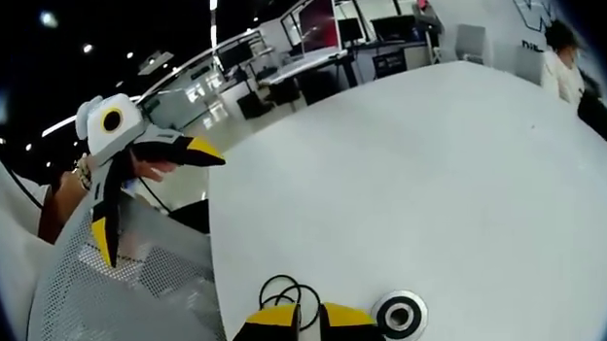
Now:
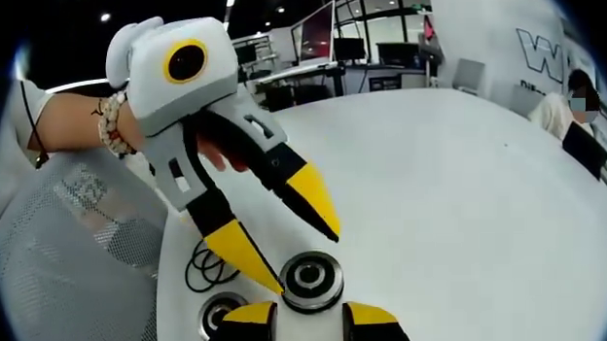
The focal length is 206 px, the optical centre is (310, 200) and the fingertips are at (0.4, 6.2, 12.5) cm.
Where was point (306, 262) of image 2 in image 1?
[395, 305]
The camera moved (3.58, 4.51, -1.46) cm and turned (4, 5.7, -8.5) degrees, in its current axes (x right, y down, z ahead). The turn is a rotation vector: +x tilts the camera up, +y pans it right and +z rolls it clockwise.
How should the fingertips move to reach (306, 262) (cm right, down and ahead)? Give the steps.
Match in image 1: (395, 305)
Lens distortion: too large to triangulate
Depth ≈ 13.3 cm
Right of the camera = (x - centre x) * depth / focal length = (306 - 310) * 13.3 / 206 = -0.3 cm
Down from the camera = (y - centre y) * depth / focal length = (262 - 200) * 13.3 / 206 = 4.0 cm
From the fingertips = (right, down, depth) - fingertips = (-0.3, 4.0, 13.3) - (0.4, 6.2, 12.5) = (-0.7, -2.2, 0.8) cm
Would the fingertips close on that exact spot? no
